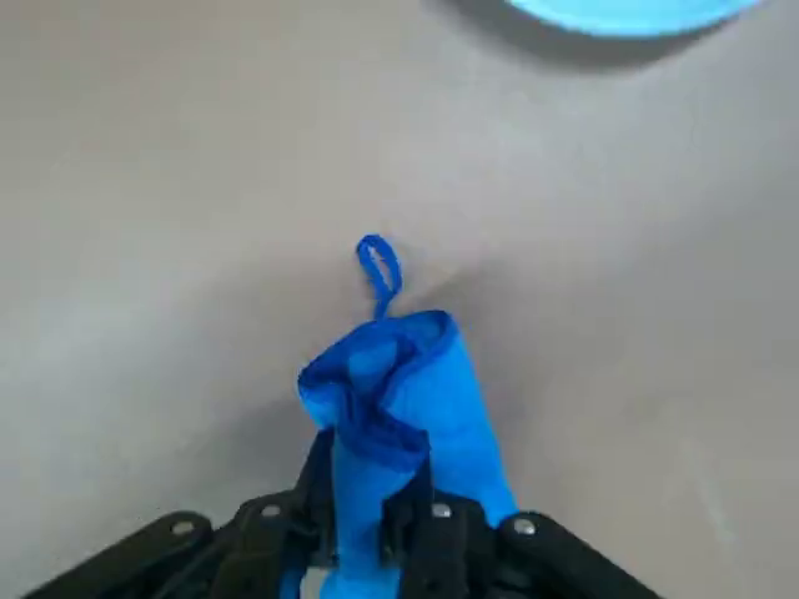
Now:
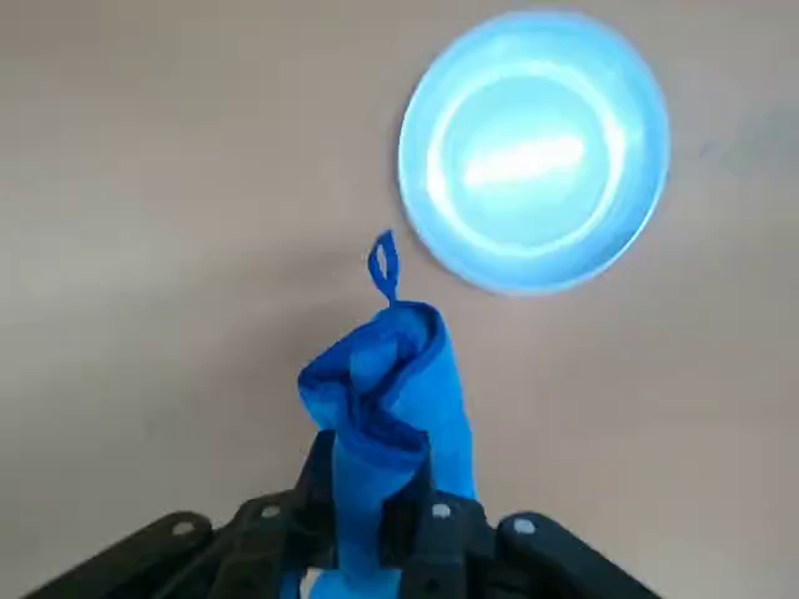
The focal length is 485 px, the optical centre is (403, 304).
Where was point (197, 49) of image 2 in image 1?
out of view
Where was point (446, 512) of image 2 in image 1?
on the gripper
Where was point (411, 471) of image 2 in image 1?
on the gripper
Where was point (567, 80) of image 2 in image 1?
out of view
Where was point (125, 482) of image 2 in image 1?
[61, 564]
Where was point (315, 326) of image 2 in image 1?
[310, 219]
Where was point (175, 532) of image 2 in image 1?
on the gripper
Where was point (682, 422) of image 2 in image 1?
out of view
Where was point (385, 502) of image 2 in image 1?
moved
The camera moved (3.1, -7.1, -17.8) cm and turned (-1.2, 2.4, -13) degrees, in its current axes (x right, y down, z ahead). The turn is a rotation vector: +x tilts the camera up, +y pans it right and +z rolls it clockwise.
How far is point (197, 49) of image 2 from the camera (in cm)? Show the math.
Same point in image 1: out of view, so can't triangulate
Estimated depth ≈ 35.8 cm
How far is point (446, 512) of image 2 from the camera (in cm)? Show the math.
Same point in image 1: it moves with the camera, so can't triangulate
Estimated depth ≈ 10.0 cm
